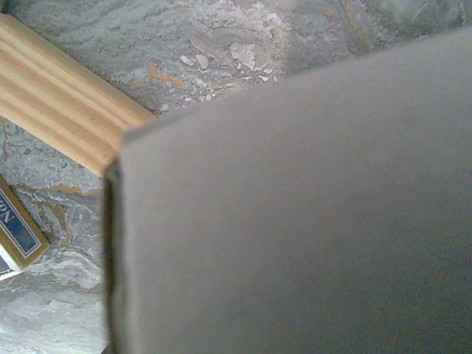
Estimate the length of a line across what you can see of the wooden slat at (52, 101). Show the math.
Actual size: about 3.0 cm
Edges: (31, 133), (78, 63)
Apparent size = sqrt((78 - 31)^2 + (133 - 63)^2) = 84 px
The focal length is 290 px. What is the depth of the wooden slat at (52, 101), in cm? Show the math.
Depth = focal length * actual size / apparent size = 290 * 3.0 / 84 = 10.4 cm
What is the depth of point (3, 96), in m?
0.098
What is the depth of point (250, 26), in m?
0.104
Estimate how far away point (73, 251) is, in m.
0.137
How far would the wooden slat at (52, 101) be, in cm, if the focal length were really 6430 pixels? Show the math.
Depth = focal length * actual size / apparent size = 6430 * 3.0 / 84 = 229.6 cm
